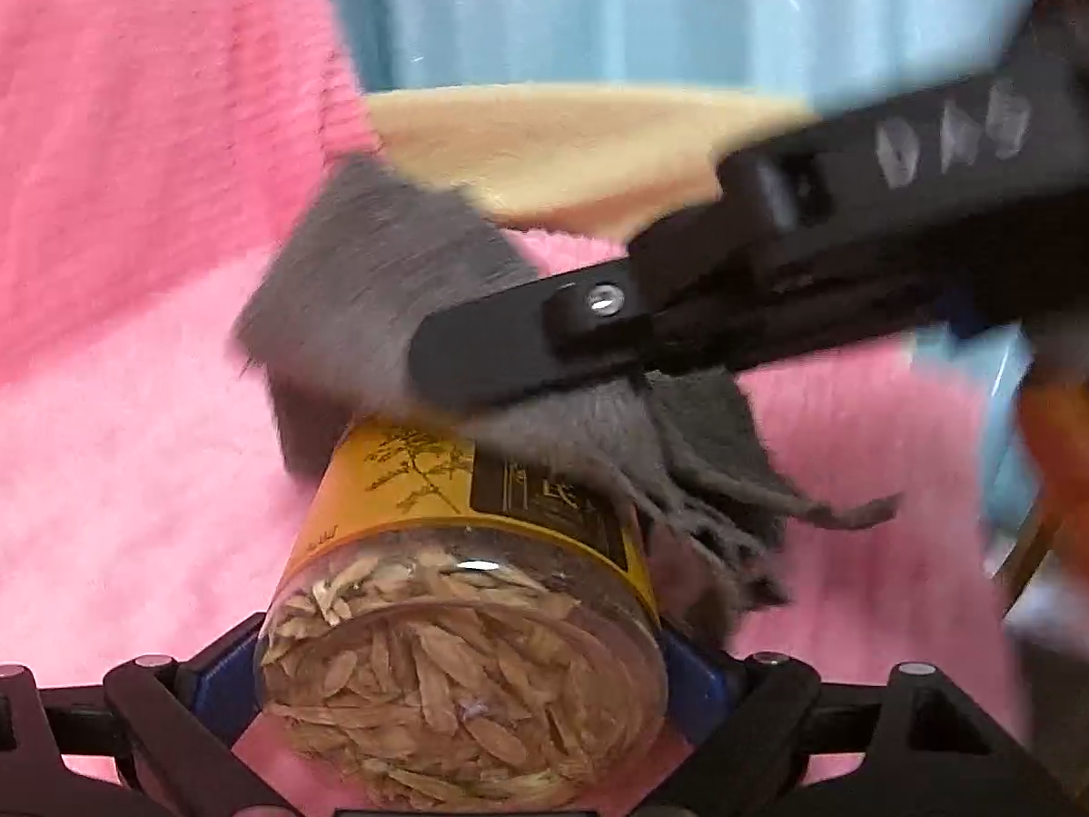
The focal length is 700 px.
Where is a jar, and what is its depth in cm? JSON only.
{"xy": [457, 642], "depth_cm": 10.9}
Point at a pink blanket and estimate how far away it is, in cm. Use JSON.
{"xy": [38, 122], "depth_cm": 36.5}
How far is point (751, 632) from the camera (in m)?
0.215
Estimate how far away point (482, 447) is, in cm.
13.2
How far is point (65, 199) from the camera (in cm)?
40.6
